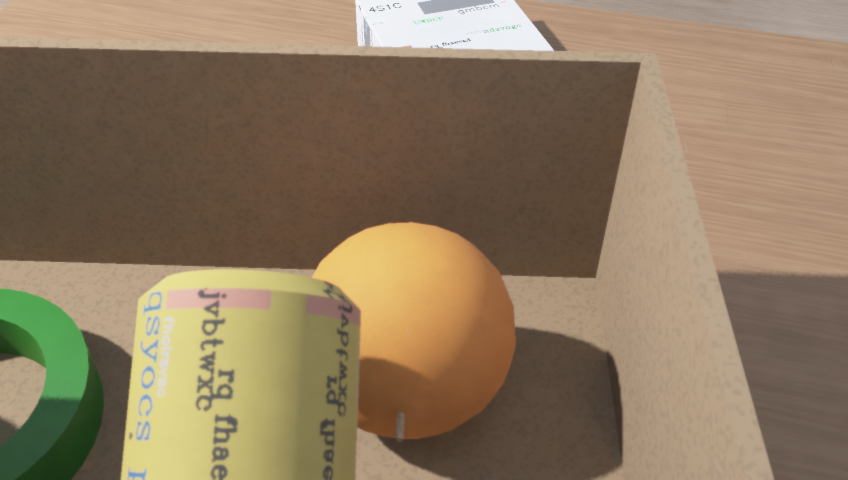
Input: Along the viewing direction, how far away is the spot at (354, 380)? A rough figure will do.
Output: 24 cm
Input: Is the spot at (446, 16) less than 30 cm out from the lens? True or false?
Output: false
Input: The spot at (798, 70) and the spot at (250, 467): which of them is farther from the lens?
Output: the spot at (798, 70)
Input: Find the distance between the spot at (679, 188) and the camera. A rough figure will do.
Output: 27 cm
